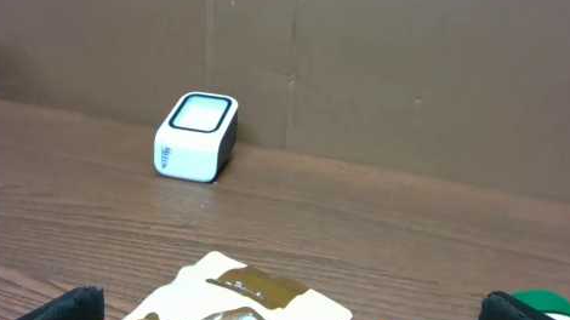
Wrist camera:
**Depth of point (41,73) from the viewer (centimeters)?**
74.6 cm

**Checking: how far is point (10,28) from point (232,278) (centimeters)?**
69.3 cm

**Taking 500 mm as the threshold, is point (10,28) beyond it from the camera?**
yes

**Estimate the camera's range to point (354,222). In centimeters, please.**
46.8 cm

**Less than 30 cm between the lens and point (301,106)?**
no

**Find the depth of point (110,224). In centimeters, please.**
42.7 cm

